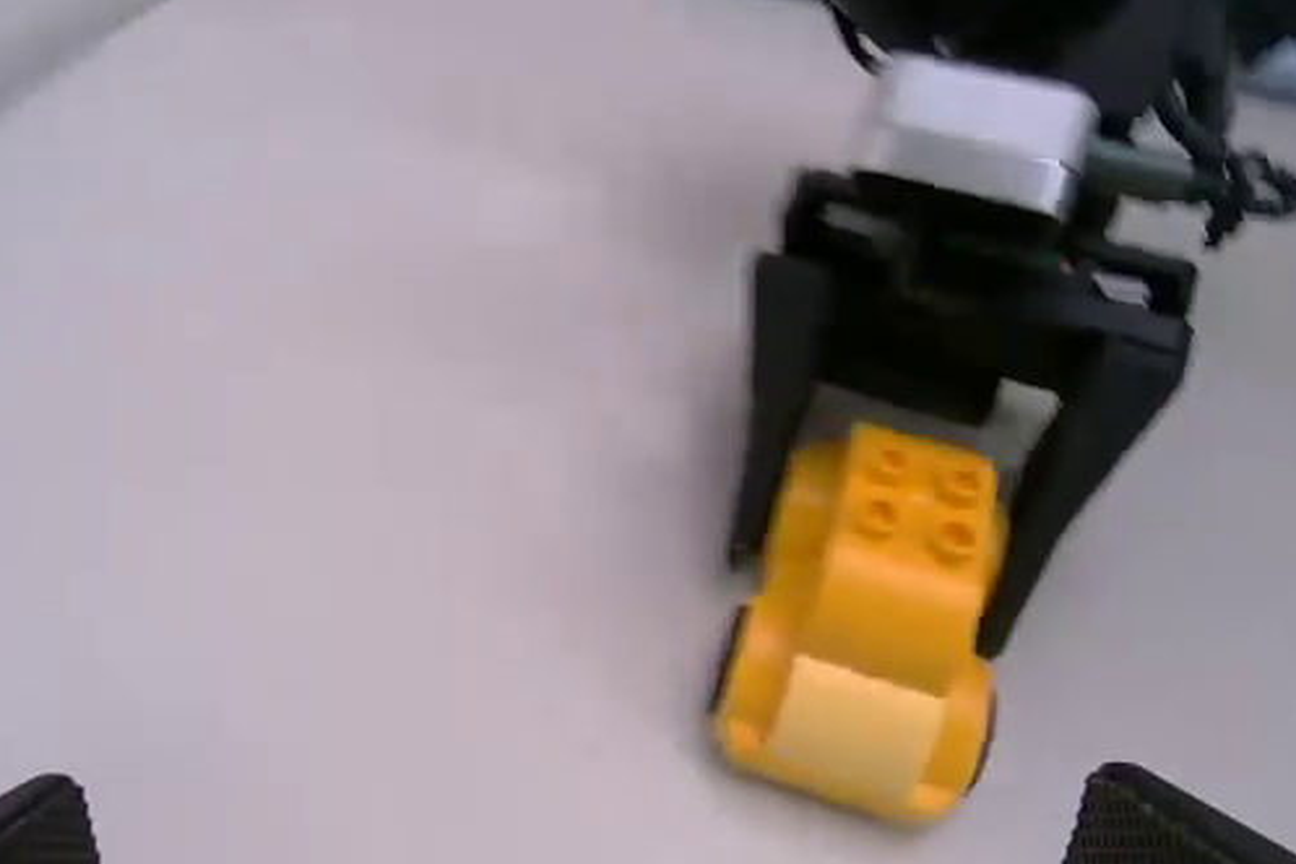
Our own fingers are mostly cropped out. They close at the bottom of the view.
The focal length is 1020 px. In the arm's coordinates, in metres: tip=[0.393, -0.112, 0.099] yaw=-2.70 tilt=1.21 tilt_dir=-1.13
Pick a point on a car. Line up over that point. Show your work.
Car: pixel (891, 558)
Going straight down, the gripper lands: below the picture
Gap right in the picture ≈ 0.065 m
Gap up in the picture ≈ 0.094 m
Picture right, in the arm's axes = (cos(yaw), sin(yaw)) = (cos(-2.70), sin(-2.70)) = (-0.904, -0.427)
Picture up, in the arm's axes = (-sin(yaw), cos(yaw)) = (0.427, -0.904)
Move = gap right × picture right + gap up × picture up = 0.065 × (-0.904, -0.427) + 0.094 × (0.427, -0.904) = (-0.019, -0.113) m
New position = tip + move = (0.393, -0.112) + (-0.019, -0.113) = (0.374, -0.225) m
Distance to move = √((-0.019)² + (-0.113)²) = 0.115 m
Lined up to begin with (within 0.02 m)? 0.115 ≥ 0.02, so no
